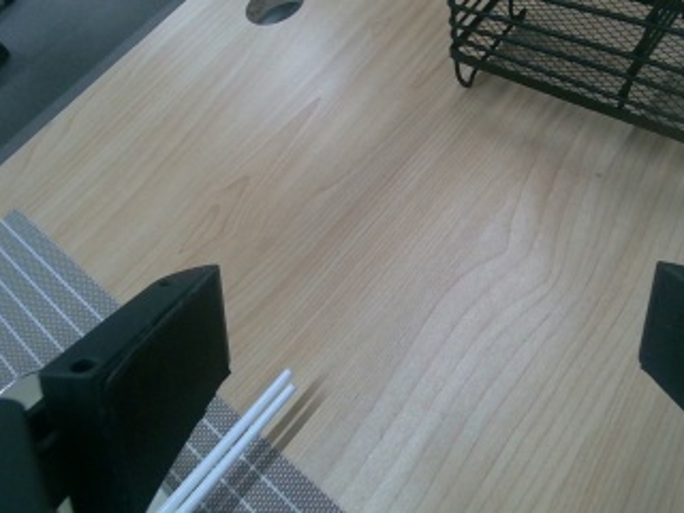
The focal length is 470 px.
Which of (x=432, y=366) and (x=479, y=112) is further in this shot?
(x=479, y=112)

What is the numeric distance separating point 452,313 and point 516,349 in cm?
3.4

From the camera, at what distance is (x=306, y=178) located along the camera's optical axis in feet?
0.931

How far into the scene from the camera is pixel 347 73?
1.036 ft

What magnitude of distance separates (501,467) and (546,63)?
0.229 metres

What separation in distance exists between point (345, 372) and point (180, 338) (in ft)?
0.505

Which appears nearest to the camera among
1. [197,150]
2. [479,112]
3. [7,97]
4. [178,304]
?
[178,304]

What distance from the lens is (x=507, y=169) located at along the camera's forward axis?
0.248m

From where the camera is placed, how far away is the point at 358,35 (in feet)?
1.086

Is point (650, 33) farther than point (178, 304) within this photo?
Yes

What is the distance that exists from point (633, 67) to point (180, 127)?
0.280m

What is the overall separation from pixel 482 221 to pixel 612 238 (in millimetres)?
64

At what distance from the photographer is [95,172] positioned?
33.9 cm

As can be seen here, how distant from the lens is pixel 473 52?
0.283 metres

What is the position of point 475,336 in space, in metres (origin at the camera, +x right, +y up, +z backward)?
(0.063, -0.038, -0.213)

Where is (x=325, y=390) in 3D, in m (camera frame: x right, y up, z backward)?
(-0.007, -0.063, -0.222)

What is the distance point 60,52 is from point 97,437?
188.8cm

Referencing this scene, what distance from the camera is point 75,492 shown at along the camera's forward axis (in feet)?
0.213

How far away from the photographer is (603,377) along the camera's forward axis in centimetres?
19.0

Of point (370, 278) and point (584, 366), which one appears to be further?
point (370, 278)

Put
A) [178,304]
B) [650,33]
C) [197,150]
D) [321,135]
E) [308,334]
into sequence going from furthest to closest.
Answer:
[197,150] → [321,135] → [308,334] → [650,33] → [178,304]

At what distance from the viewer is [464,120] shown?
271mm

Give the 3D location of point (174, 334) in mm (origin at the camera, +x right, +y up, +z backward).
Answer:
(-26, -12, -76)
